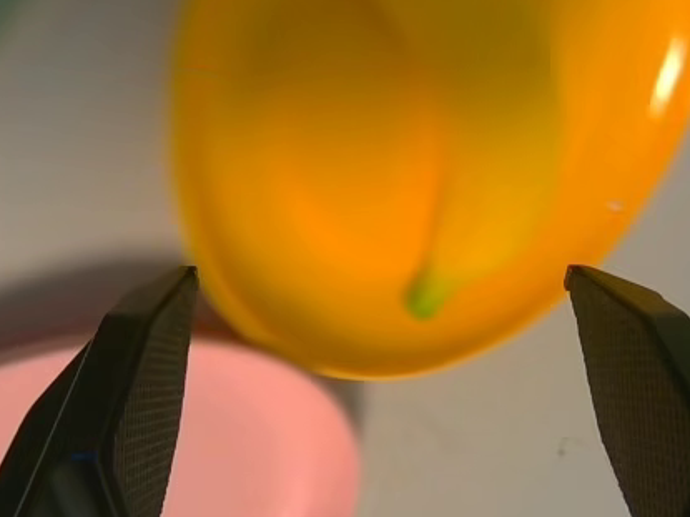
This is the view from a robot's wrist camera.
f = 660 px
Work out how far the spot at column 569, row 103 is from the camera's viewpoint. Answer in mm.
Around 237 mm
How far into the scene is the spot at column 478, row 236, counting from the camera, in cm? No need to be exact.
Around 25 cm
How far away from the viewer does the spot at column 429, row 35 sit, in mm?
Around 194 mm
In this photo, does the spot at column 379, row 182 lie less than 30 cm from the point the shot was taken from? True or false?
True
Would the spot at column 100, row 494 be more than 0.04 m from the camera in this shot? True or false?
True
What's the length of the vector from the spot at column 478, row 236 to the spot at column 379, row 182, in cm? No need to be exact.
Around 5 cm
